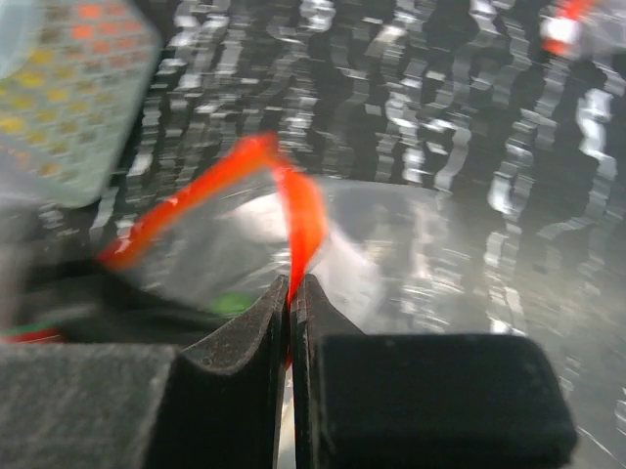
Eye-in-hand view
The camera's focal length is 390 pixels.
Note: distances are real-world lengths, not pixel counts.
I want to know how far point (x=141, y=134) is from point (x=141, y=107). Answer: 35 millimeters
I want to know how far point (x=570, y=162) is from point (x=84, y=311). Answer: 318 millimeters
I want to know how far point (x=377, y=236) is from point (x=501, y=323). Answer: 112 millimeters
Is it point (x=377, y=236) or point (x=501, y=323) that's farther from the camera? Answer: Point (x=377, y=236)
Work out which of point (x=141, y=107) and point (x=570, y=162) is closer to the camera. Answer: Point (x=570, y=162)
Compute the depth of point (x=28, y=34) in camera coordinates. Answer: 318 millimeters
